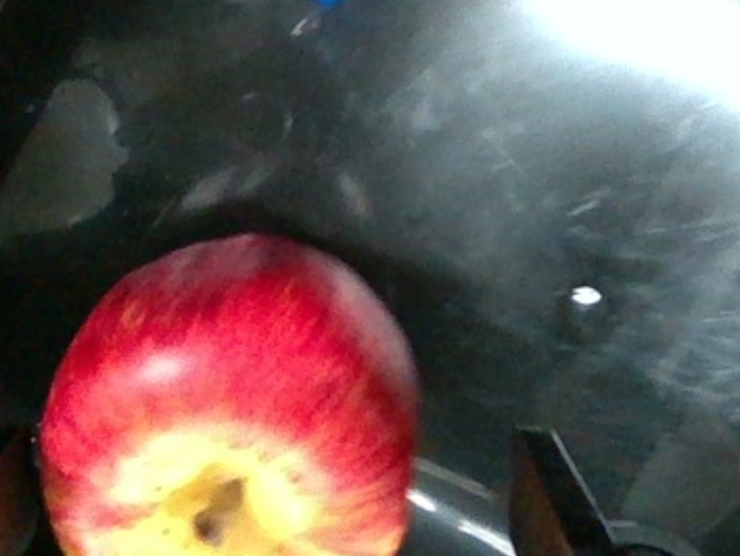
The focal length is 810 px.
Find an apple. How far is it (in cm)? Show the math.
Position in the image: (228, 423)
Opposite edges: (40, 443), (414, 443)
Span in the image = 414 - 40 = 374 px
True span: about 6.5 cm
Distance from the camera = focal length * true span / span in the image = 810 * 6.5 / 374 = 14.1 cm
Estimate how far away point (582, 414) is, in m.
0.199
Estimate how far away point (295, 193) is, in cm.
18.8
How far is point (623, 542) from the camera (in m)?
0.111
